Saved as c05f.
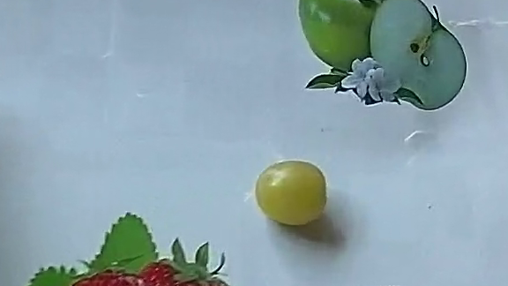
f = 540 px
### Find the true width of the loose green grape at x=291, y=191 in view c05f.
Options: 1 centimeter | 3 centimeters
3 centimeters

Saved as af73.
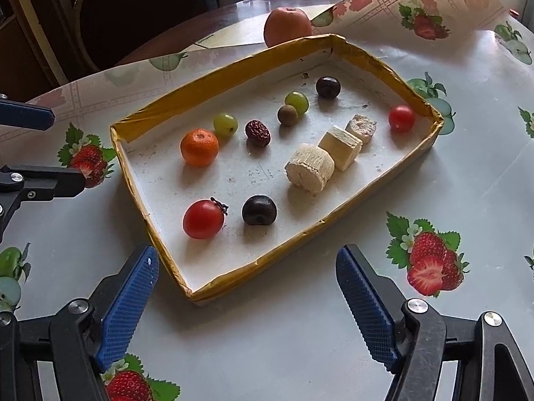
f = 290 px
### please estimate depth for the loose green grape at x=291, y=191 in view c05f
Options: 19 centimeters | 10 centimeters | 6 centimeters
19 centimeters

